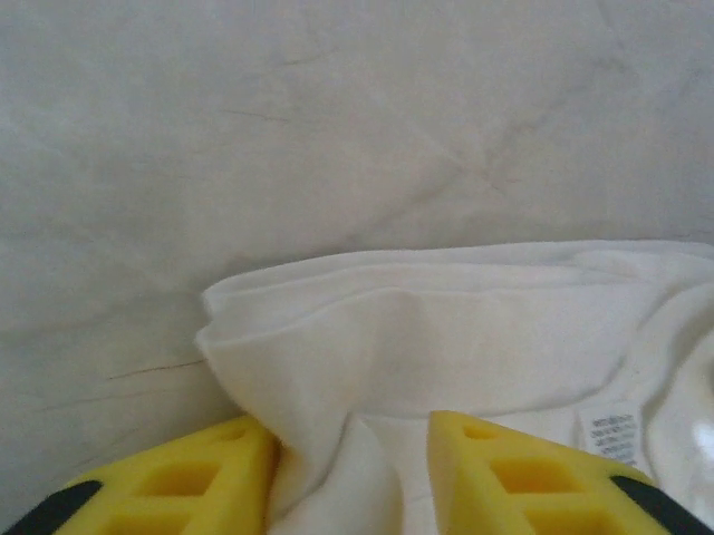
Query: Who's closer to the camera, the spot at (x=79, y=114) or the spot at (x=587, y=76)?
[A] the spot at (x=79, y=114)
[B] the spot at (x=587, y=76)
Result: A
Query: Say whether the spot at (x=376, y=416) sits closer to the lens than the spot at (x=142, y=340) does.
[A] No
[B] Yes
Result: A
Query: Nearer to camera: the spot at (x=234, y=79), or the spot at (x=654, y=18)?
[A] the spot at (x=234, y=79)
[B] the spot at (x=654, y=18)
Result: A
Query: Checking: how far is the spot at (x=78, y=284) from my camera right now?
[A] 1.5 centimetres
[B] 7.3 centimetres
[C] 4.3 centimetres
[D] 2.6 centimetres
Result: B
